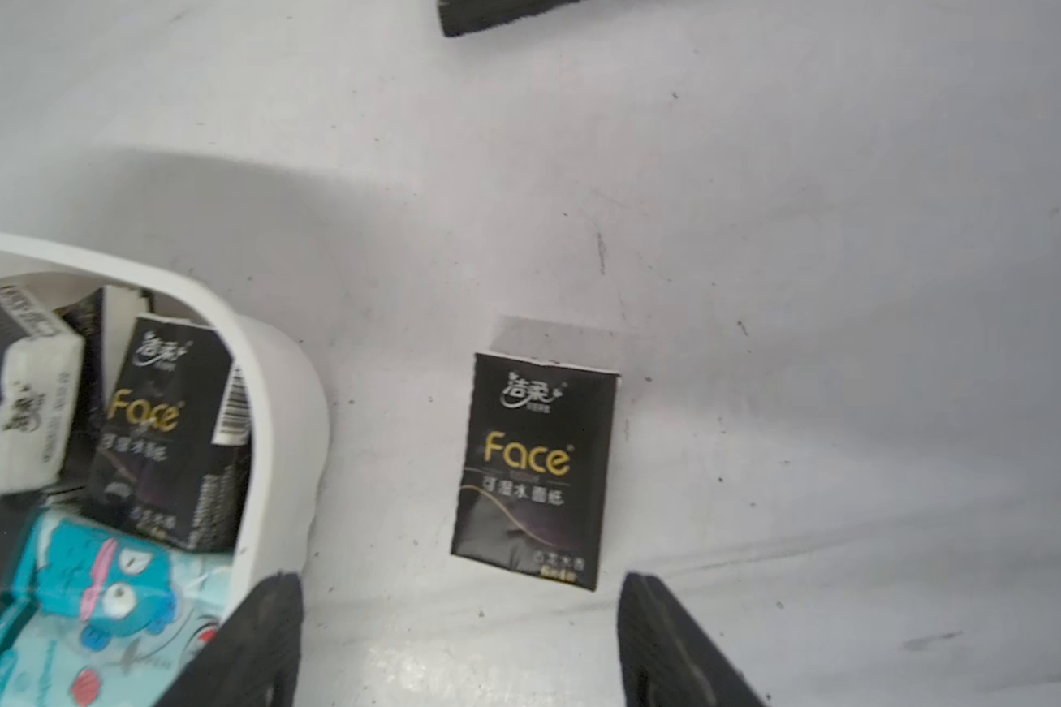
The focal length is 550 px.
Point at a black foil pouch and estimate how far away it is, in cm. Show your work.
Location: (542, 411)
Edges: (465, 462), (606, 480)
Apparent size = sqrt((606 - 465)^2 + (480 - 462)^2) = 142 px
Physical size ≈ 4.3 cm
Depth = focal length * physical size / apparent size = 550 * 4.3 / 142 = 16.7 cm
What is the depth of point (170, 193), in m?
0.234
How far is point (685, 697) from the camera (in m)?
0.075
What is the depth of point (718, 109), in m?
0.191
